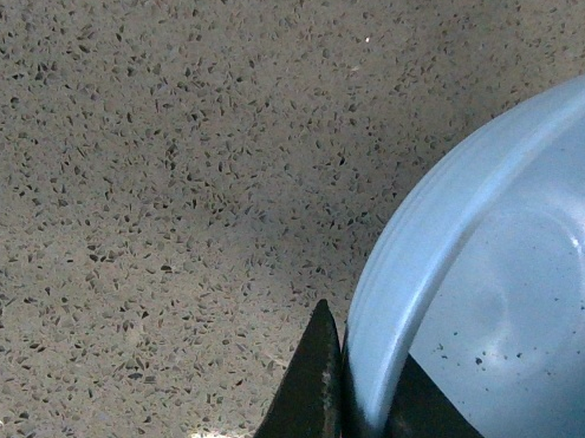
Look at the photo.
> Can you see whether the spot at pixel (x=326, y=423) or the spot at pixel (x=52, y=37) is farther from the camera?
The spot at pixel (x=52, y=37).
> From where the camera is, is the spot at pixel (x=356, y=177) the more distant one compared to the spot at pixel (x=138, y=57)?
Yes.
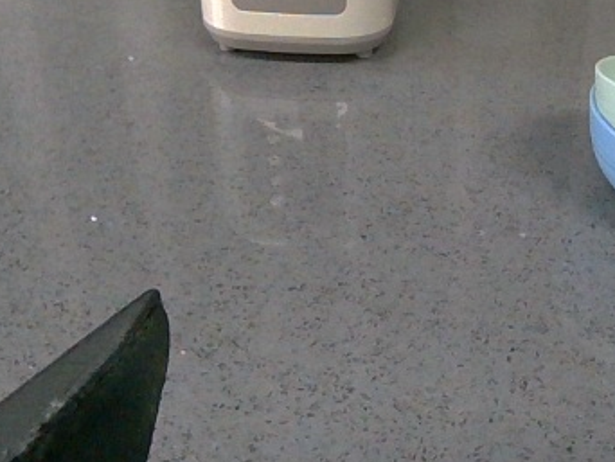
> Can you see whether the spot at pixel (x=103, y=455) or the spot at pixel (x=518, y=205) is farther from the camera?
The spot at pixel (x=518, y=205).
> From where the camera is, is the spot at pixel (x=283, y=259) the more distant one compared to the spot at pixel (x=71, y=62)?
No.
